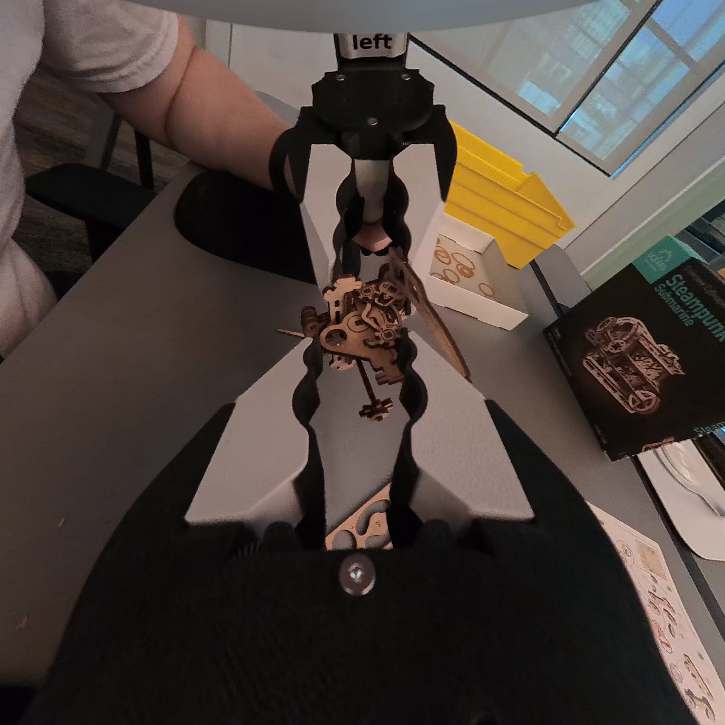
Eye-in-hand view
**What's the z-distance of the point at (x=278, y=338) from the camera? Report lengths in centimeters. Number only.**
25.6

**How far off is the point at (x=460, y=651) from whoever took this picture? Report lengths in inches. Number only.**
1.7

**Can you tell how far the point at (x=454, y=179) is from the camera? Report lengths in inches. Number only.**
17.1

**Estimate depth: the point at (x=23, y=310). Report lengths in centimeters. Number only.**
22.9

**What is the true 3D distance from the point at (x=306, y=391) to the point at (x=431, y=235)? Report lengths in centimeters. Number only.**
11.2

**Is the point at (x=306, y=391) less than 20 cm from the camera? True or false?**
True.

